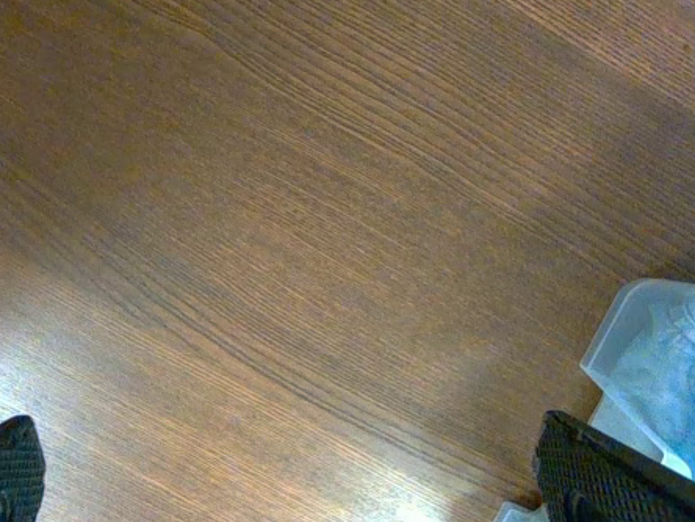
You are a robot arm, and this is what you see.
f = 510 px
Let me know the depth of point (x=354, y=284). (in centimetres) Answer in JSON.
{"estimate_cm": 32}

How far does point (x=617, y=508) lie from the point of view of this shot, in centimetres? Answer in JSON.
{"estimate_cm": 8}

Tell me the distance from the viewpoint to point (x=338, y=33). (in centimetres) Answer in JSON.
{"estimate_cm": 30}

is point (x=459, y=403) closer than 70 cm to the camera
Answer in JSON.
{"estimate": true}

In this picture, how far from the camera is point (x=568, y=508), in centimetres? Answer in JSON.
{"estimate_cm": 9}

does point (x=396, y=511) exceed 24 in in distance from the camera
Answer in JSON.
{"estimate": false}

